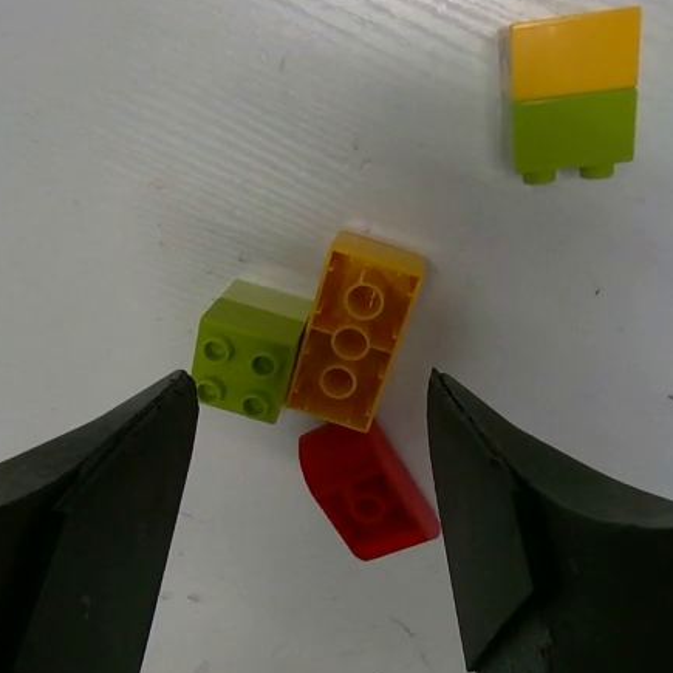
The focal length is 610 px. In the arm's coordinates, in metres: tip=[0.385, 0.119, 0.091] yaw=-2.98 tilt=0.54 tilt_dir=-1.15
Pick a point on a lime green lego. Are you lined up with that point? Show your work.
Lime green lego: pixel (251, 330)
Where the gripper would land: (344, 308)
Error right in the image ≈ -0.028 m
Error up in the image ≈ -0.004 m
Image right, in the arm's axes = (cos(yaw), sin(yaw)) = (cos(-2.98), sin(-2.98)) = (-0.987, -0.161)
Image up, in the arm's axes = (-sin(yaw), cos(yaw)) = (0.161, -0.987)
Move = error right · image right + error up · image up = -0.028 · (-0.987, -0.161) + (-0.004) · (0.161, -0.987) = (0.027, 0.008) m
New position = tip + move = (0.385, 0.119) + (0.027, 0.008) = (0.412, 0.127) m
Distance to move = √(0.027² + 0.008²) = 0.028 m
Lined up (within 0.02 m)? 0.028 ≥ 0.02, so no
